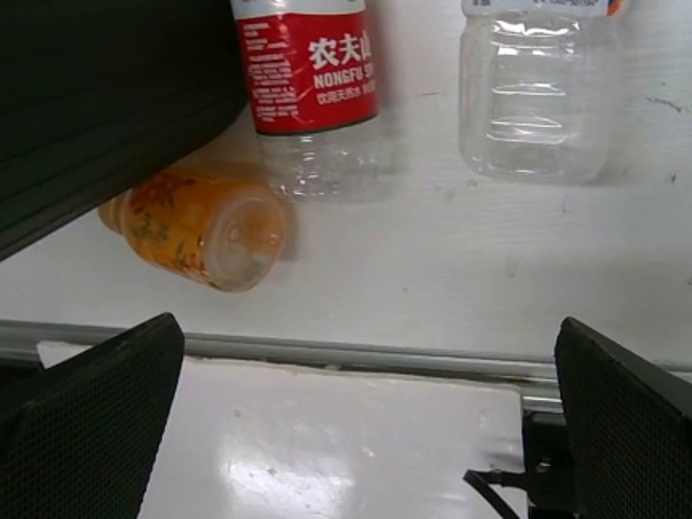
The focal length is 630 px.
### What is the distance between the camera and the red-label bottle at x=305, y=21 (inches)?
Depth: 10.8 in.

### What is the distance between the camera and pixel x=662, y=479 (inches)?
Depth: 3.4 in.

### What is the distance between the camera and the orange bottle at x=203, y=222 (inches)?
Depth: 13.2 in.

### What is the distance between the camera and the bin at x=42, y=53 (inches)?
Depth: 8.3 in.

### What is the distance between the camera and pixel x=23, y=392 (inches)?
Depth: 3.9 in.

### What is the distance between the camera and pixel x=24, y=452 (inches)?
Depth: 3.6 in.

